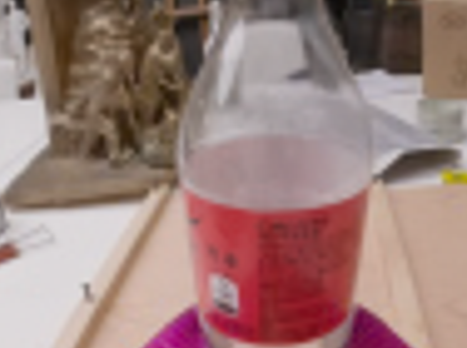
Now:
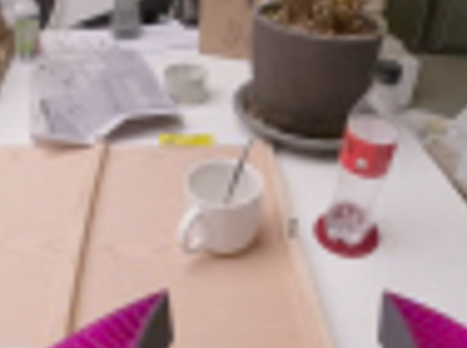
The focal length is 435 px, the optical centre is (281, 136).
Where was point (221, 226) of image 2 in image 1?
out of view
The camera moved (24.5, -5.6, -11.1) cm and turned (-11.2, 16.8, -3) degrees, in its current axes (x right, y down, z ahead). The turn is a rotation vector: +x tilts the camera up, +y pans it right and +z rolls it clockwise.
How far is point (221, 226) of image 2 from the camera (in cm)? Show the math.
Match in image 1: out of view, so can't triangulate
Depth ≈ 47.3 cm
